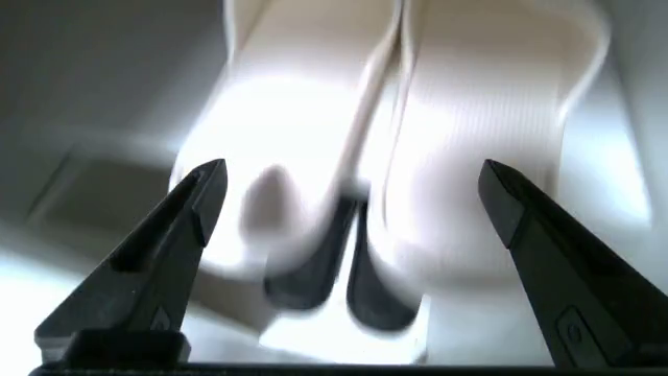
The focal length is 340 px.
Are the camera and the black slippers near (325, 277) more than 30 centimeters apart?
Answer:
yes
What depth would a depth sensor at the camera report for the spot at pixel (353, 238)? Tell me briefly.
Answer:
Estimated at 44.2 centimeters.
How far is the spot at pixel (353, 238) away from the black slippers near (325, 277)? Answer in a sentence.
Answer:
That's roughly 6.3 centimeters.
